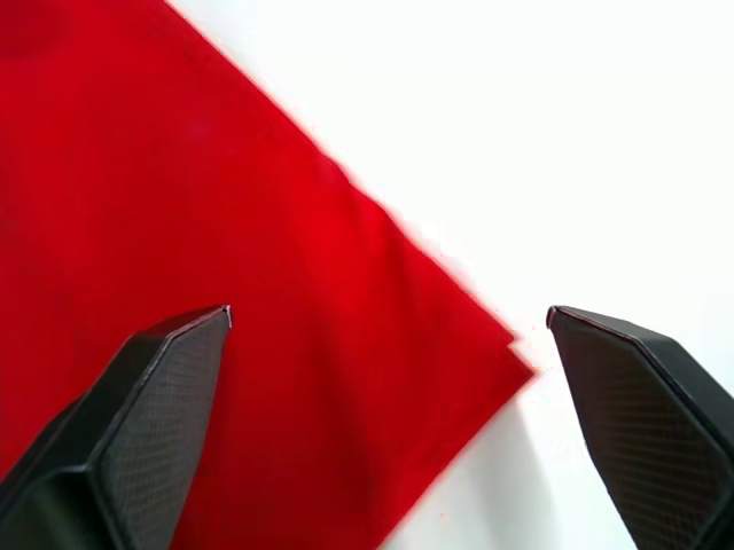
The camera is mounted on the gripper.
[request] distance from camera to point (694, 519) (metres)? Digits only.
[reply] 0.059
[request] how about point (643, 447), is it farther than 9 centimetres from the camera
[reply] no
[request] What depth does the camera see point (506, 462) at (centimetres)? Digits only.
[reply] 11.1
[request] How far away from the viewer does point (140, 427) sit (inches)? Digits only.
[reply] 2.4
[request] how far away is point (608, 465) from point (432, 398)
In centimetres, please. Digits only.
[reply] 4.4
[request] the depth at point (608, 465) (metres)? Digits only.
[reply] 0.077
